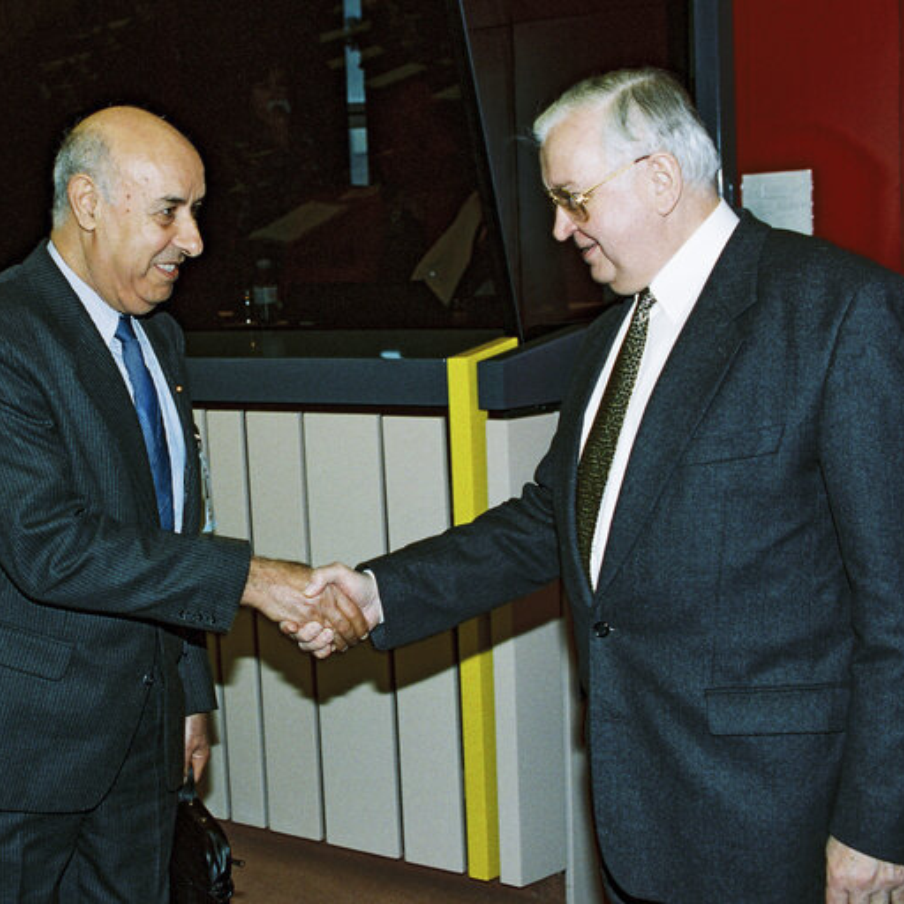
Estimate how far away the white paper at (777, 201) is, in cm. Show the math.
Opposite edges: (740, 201), (813, 201)
Actual span ~ 19.8 cm
Span in pixels = 813 - 740 = 73 px
Focal length ~ 1400 px
Distance = focal length * actual span / span in pixels = 1400 * 19.8 / 73 = 379.7 cm
